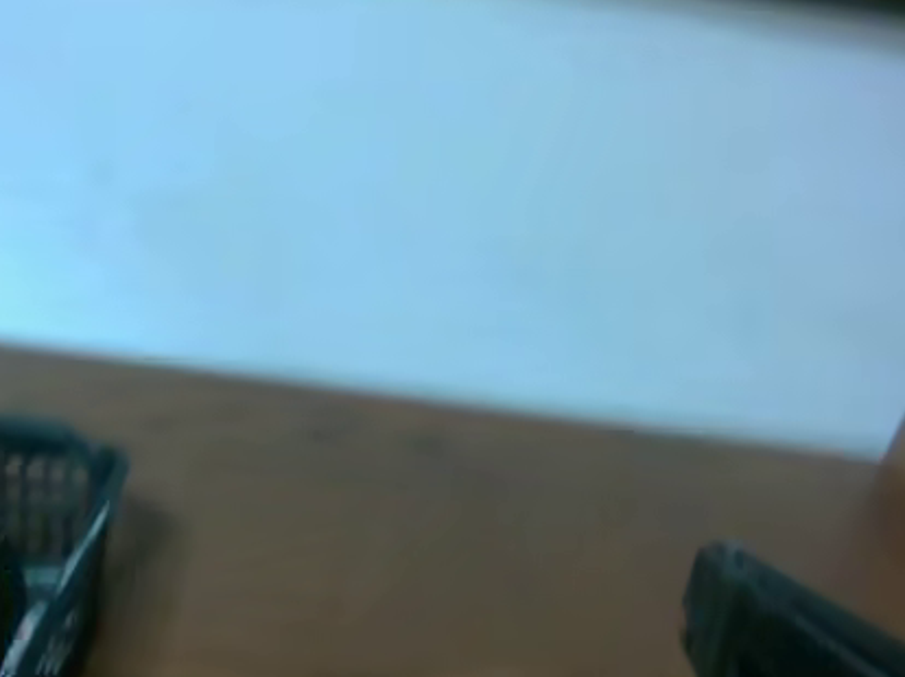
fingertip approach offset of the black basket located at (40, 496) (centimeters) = 23.5
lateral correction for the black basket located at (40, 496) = left
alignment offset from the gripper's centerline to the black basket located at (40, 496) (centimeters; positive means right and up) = (-16.6, -16.7)
